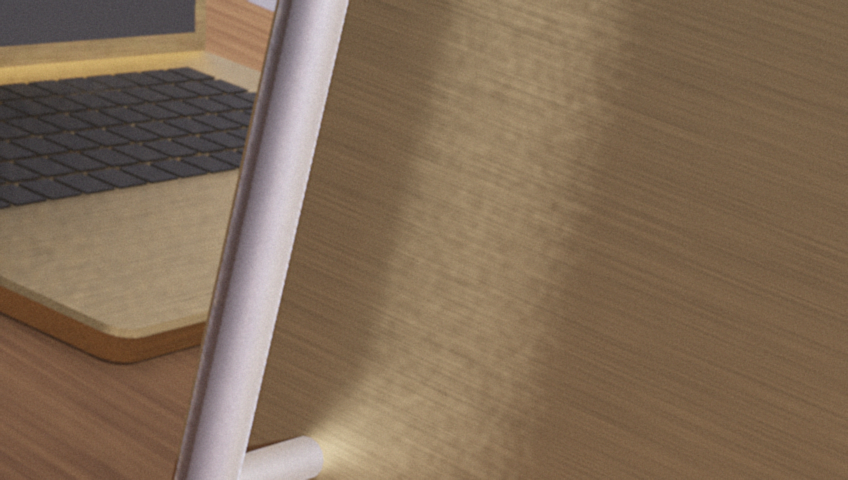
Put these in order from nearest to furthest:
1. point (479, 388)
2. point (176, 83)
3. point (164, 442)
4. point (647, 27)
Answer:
point (647, 27) < point (479, 388) < point (164, 442) < point (176, 83)

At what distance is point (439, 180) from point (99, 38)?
627 mm

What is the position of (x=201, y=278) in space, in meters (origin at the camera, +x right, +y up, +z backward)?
(-0.073, -0.013, -0.739)

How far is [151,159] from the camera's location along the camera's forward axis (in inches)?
33.82

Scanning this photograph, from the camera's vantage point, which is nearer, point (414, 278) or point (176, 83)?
point (414, 278)

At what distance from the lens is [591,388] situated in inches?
15.00

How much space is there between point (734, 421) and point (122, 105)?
59.6 centimetres

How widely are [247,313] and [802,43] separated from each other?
0.102m

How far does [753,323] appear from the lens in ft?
1.191

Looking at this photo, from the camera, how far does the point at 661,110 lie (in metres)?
0.368

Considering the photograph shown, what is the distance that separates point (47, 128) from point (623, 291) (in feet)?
1.723

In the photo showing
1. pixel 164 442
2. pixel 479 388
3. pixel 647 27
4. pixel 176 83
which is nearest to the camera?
pixel 647 27

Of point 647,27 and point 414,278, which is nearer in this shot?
point 647,27

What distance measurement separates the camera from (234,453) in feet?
1.264

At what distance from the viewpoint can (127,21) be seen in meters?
1.014

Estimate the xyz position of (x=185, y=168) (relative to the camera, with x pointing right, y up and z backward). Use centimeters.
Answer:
(-9.2, 2.7, -85.8)

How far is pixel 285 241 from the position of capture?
37.5 cm

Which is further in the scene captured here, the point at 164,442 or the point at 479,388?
the point at 164,442

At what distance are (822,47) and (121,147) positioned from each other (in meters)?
0.544

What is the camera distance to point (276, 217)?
37.2cm

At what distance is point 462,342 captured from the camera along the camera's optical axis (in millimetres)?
394

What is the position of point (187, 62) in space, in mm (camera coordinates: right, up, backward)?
(-109, 82, -1035)

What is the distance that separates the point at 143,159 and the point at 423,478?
0.472m
